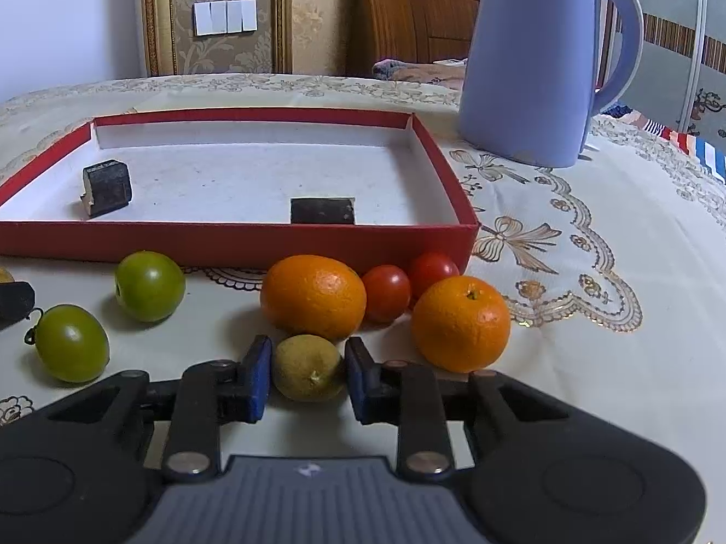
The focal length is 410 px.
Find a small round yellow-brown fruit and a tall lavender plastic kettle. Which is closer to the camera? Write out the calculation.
Small round yellow-brown fruit: at (308, 364), depth ≈ 12.9 cm
Tall lavender plastic kettle: at (530, 95), depth ≈ 33.9 cm
Comparison: 12.9 < 33.9
Closer: small round yellow-brown fruit
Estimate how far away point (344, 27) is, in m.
1.19
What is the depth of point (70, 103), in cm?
58.1
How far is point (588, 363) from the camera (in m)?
0.16
